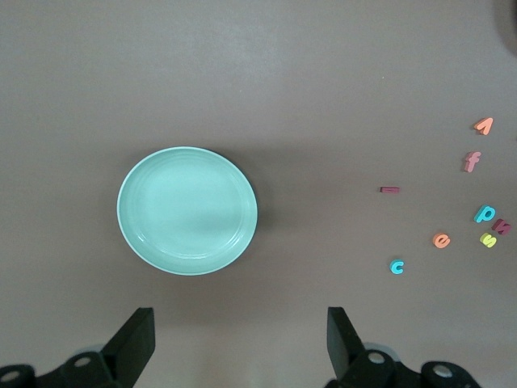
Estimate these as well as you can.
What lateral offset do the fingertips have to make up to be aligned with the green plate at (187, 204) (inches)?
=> Should be 3.9 inches to the left.
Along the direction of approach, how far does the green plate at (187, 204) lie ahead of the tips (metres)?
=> 0.305 metres in the pointing direction.
